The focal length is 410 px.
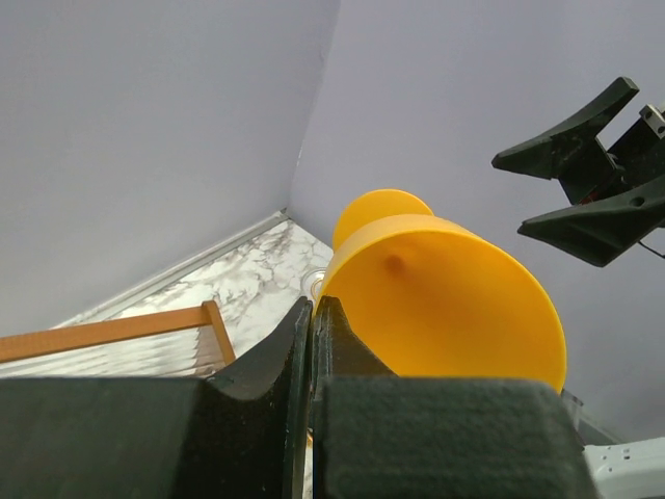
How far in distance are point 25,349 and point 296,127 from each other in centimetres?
71.5

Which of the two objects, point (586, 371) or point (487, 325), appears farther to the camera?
point (586, 371)

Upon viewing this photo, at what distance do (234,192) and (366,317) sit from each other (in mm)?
735

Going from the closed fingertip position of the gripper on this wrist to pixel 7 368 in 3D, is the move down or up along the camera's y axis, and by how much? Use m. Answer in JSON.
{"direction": "down", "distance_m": 0.074}

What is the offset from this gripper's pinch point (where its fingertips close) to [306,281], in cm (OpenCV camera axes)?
(-6.0, 4.0, 76.1)

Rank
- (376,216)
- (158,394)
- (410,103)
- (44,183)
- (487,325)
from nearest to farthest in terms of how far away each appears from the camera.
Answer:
(158,394)
(487,325)
(376,216)
(44,183)
(410,103)

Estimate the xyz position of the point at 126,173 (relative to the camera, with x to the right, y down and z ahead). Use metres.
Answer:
(-0.320, -0.125, 0.617)

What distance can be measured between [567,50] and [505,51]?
9.4 cm

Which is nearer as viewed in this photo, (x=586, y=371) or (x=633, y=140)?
(x=633, y=140)

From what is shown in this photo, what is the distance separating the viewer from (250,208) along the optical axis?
962mm

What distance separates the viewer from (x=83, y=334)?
0.357 m

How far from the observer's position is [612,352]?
78.7 centimetres

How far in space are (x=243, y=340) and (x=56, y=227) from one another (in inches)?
13.70

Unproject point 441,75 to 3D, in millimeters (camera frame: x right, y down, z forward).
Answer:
(195, -334, 753)

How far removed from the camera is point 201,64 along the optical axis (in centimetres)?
61.4

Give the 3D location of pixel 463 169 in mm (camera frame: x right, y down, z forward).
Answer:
(253, -168, 805)

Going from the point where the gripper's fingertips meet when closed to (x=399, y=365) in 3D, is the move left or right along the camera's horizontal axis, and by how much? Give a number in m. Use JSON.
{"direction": "right", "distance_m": 0.036}

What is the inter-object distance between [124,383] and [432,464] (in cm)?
2.5

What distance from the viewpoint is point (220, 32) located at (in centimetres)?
61.0

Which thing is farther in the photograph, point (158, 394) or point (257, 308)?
point (257, 308)

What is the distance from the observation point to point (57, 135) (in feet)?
1.643

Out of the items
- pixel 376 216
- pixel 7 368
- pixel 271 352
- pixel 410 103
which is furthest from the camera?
pixel 410 103

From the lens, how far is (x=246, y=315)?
0.794 metres

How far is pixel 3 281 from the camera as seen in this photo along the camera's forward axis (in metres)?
0.553

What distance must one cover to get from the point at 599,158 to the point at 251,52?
1.841 ft

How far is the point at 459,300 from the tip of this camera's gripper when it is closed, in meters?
0.070

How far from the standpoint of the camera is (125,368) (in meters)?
0.372
